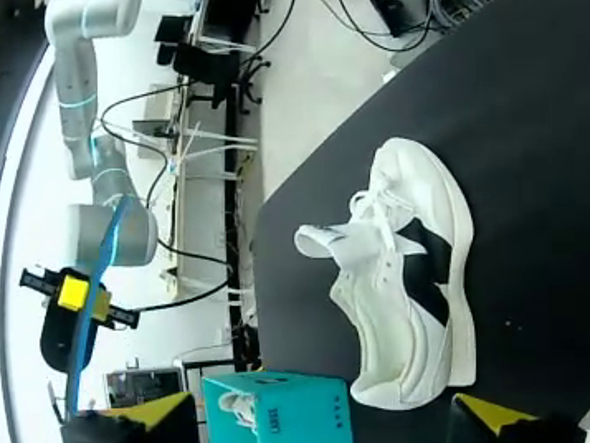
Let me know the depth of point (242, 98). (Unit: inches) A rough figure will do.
152
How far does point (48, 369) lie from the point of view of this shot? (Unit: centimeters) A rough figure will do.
235
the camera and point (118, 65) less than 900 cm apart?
yes
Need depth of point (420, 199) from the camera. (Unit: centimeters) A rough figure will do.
33
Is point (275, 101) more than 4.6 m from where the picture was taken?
no
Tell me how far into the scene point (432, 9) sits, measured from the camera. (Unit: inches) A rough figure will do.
38
